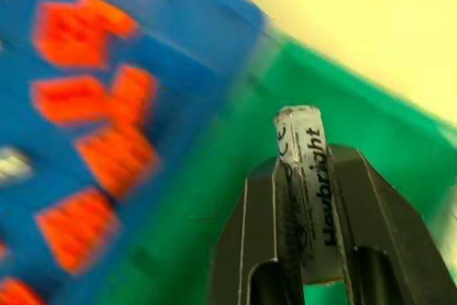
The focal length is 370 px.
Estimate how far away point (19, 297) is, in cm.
16.3
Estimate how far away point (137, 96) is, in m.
0.21
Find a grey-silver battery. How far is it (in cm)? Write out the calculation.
Position in the image: (299, 127)
Endpoints: (297, 107), (323, 283)
Apparent span = sqrt((323 - 297)^2 + (283 - 107)^2) = 178 px
Actual span ≈ 4.6 cm
Distance from the camera = focal length * actual span / apparent span = 370 * 4.6 / 178 = 9.6 cm
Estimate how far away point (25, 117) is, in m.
0.19
